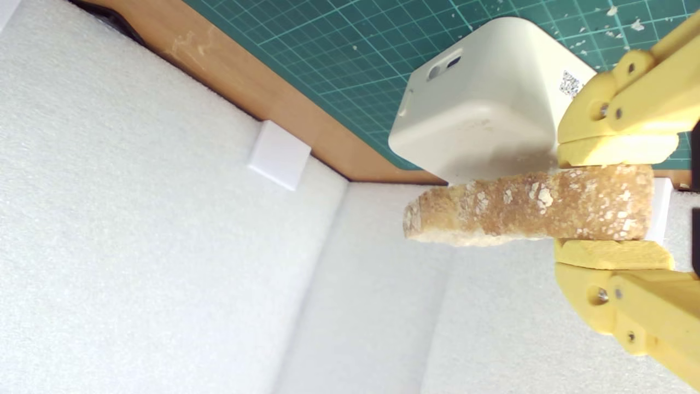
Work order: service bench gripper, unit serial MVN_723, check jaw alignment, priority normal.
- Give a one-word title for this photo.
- Gripping
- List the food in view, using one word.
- Bread
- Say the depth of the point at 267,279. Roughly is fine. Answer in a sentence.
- The point at 267,279 lies at roughly 56 centimeters from the camera.
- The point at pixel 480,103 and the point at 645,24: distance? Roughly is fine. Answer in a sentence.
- The direct distance between the point at pixel 480,103 and the point at 645,24 works out to 9 centimeters.
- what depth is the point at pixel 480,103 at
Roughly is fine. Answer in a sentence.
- In this image, the depth of the point at pixel 480,103 is roughly 23 centimeters.
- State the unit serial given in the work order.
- MVN_723
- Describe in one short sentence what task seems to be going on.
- A yellow gripper is holding a slice of bread near a cream-coloured appliance, perhaps a toaster.
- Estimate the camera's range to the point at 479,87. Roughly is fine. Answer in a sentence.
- Seen from the camera, the point at 479,87 lies at a depth of 23 centimeters.
